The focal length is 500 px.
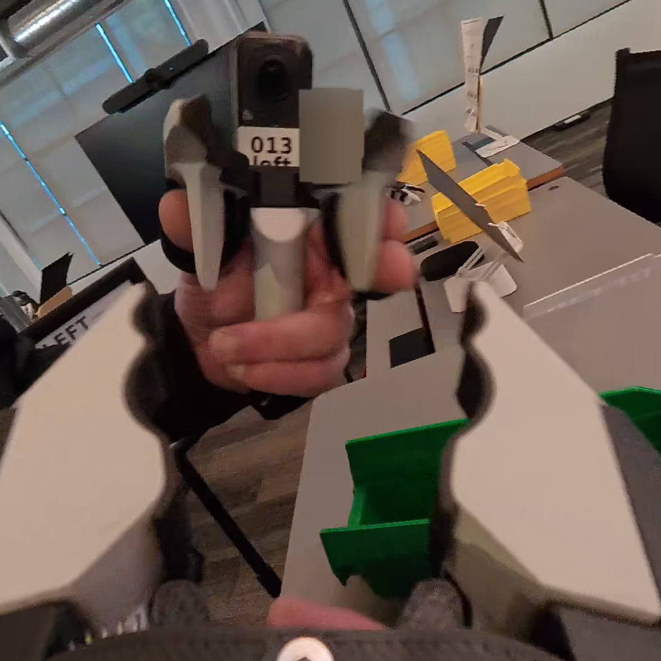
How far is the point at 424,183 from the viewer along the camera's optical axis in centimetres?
242.9

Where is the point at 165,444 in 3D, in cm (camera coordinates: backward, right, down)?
(-7.9, -2.7, 1.8)

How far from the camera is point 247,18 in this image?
14.775ft

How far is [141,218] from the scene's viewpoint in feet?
12.84

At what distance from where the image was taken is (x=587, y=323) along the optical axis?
0.65m

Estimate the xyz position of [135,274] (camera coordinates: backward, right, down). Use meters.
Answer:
(-0.747, -0.304, -0.089)

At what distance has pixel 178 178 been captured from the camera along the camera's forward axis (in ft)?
0.58

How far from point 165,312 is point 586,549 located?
24.6 cm

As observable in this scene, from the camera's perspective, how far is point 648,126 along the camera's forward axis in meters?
1.48

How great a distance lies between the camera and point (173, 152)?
0.16m

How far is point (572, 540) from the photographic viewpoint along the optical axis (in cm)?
6.8

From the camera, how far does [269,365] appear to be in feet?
0.73

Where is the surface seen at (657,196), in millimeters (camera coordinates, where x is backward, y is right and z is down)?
(-1446, 919, -386)
